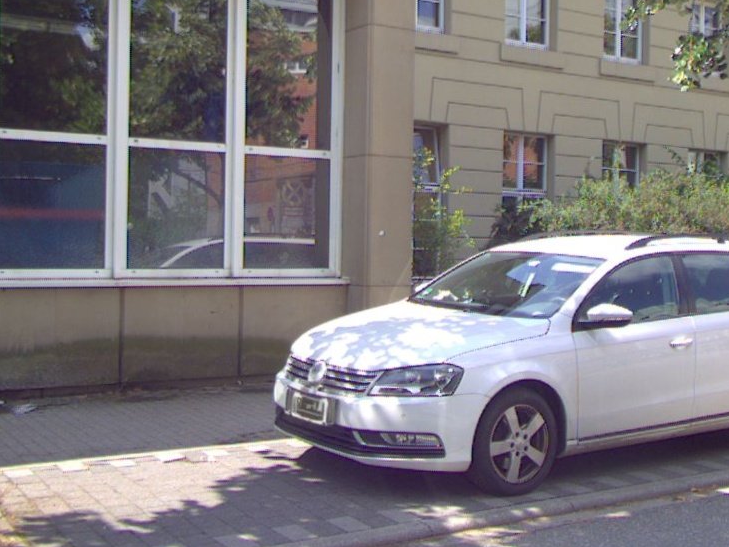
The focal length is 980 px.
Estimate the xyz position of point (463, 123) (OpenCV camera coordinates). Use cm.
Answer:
(179, -264, 1796)

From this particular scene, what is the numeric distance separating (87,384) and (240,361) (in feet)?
4.85

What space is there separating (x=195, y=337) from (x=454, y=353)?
4076 mm

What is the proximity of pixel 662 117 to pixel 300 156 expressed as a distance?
12746 millimetres

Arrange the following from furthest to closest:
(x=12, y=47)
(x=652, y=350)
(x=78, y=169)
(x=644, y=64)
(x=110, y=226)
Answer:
(x=12, y=47) → (x=644, y=64) → (x=78, y=169) → (x=110, y=226) → (x=652, y=350)

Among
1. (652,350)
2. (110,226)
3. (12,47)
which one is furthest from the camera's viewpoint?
(12,47)

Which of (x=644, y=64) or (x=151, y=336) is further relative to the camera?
(x=644, y=64)

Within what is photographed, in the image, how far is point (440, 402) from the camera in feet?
18.1

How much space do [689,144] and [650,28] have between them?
269 centimetres

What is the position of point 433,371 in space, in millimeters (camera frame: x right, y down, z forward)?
(390, 540, 5705)

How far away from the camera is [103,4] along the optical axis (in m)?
8.66

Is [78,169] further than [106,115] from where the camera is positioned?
Yes

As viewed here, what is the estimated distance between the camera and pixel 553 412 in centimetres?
599

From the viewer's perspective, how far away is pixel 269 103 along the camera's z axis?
11390 millimetres

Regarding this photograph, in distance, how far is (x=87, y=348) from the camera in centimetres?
853

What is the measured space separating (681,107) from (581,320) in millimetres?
16452

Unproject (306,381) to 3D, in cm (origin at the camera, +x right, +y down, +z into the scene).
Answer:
(-36, 63, 599)

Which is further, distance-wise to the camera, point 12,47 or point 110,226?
point 12,47

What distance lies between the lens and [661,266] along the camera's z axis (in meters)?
6.83

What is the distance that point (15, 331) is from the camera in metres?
8.21

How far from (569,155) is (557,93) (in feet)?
3.91

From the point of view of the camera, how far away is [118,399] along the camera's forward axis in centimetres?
828

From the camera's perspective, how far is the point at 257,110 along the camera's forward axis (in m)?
11.8
